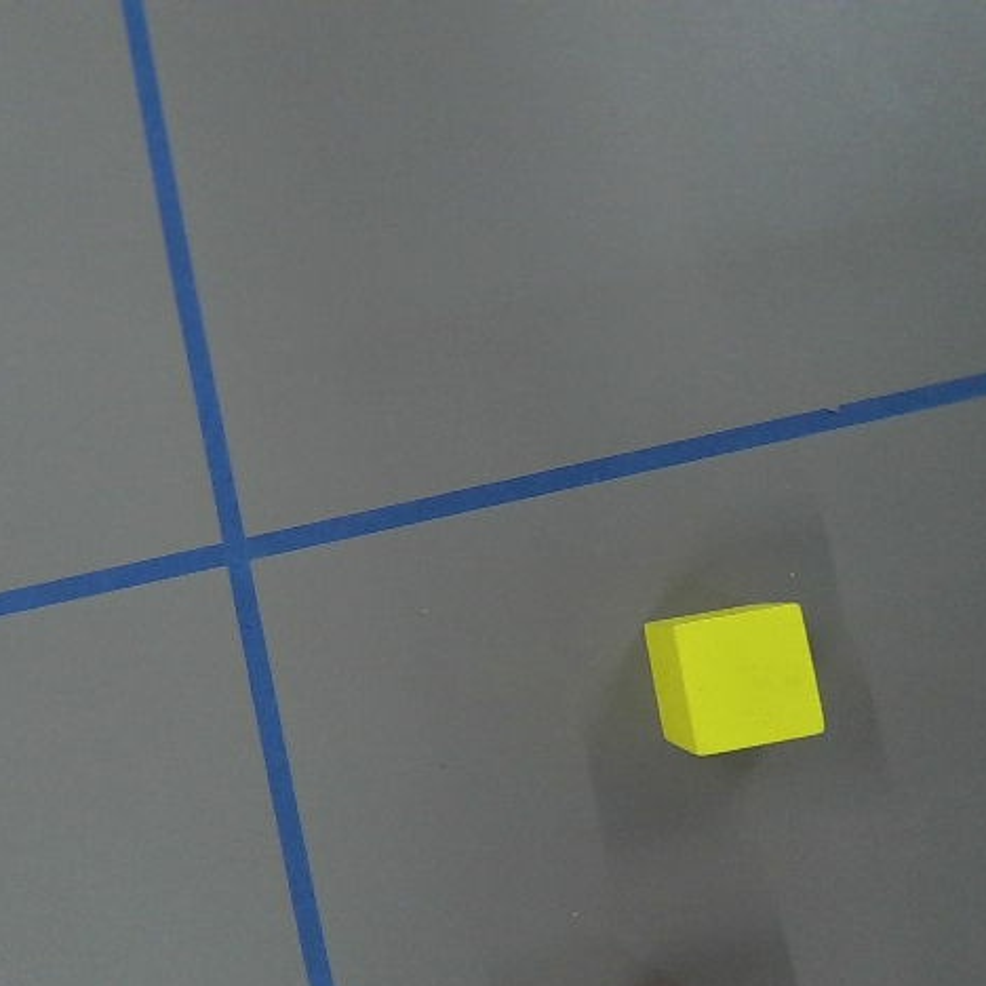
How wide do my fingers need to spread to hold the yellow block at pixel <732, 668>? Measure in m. Best guess: 0.061 m.
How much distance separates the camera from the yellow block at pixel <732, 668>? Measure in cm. Its depth is about 36.5 cm.
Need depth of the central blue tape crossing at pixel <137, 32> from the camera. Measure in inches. Close to 17.3 in.
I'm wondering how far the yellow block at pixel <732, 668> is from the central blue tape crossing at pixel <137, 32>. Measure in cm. approx 37.3 cm
